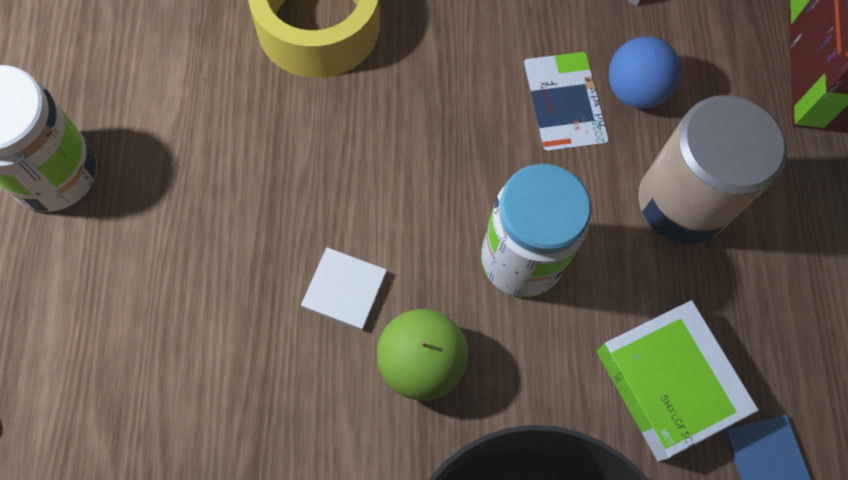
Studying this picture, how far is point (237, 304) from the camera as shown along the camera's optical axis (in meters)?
0.63

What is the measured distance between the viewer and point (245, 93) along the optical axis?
691mm

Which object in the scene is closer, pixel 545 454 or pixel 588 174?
pixel 545 454

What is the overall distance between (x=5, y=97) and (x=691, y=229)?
491mm

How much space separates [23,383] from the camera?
60.6cm

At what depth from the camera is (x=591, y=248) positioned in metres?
0.66

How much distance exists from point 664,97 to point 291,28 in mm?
299

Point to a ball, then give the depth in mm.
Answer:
(645, 72), 650 mm

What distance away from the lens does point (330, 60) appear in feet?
2.22

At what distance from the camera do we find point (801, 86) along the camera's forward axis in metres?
0.69

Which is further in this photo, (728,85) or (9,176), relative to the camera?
(728,85)

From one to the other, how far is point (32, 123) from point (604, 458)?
43.1cm

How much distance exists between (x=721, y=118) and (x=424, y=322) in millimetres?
246

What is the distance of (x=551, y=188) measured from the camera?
54.8cm

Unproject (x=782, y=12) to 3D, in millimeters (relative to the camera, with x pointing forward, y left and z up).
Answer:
(735, -314, 199)

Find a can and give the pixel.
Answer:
(712, 169)

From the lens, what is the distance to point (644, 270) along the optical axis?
65.1 cm

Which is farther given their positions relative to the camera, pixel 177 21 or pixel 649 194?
pixel 177 21

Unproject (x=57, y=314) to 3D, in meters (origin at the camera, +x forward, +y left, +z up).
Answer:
(0.624, 0.272, -0.055)
